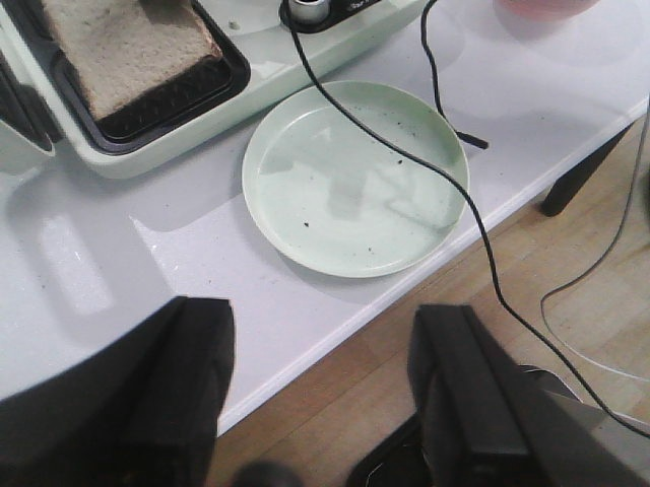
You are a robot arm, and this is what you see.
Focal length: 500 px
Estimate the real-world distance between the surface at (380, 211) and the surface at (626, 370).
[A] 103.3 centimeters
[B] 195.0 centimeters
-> [A]
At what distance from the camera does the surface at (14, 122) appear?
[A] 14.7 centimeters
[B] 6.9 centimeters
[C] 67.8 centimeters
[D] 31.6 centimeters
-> [D]
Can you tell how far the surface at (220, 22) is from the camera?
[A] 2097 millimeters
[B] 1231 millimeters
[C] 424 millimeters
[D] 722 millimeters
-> [C]
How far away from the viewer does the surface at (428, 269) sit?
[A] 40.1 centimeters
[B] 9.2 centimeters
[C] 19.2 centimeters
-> [A]
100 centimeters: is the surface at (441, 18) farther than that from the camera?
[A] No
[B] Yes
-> [A]
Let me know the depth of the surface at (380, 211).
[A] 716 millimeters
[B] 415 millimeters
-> [B]
